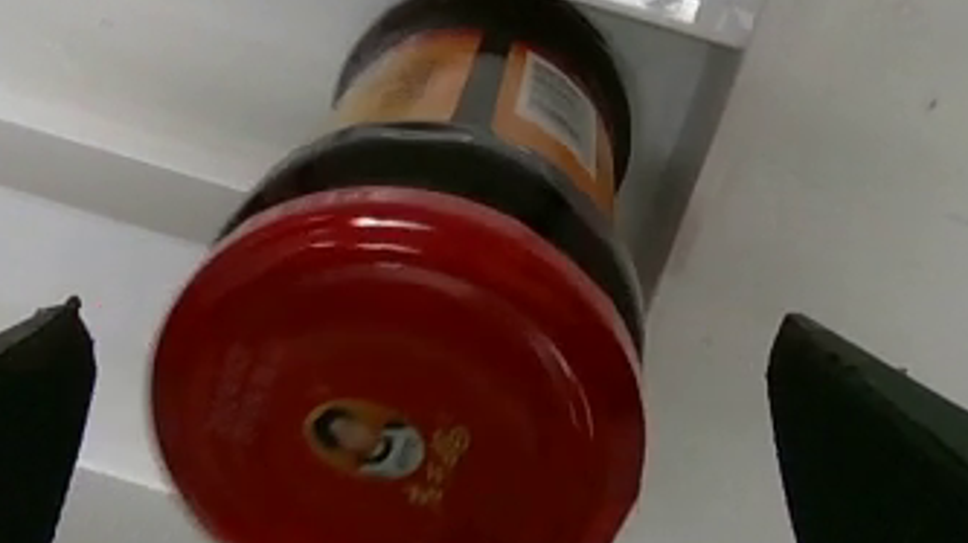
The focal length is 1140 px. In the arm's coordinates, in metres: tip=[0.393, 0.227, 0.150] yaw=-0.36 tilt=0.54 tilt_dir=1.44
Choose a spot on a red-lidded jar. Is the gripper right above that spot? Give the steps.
Red-lidded jar: pixel (399, 364)
Where the gripper would land: (426, 335)
Gap right in the picture ≈ -0.002 m
Gap up in the picture ≈ 0.000 m
Picture right, in the arm's axes = (cos(yaw), sin(yaw)) = (cos(-0.36), sin(-0.36)) = (0.936, -0.352)
Picture up, in the arm's axes = (-sin(yaw), cos(yaw)) = (0.352, 0.936)
Move = gap right × picture right + gap up × picture up = -0.002 × (0.936, -0.352) + 0.000 × (0.352, 0.936) = (-0.002, 0.001) m
New position = tip + move = (0.393, 0.227) + (-0.002, 0.001) = (0.391, 0.228) m
Distance to move = √((-0.002)² + 0.001²) = 0.002 m
Lined up (within 0.02 m)? 0.002 < 0.02, so yes
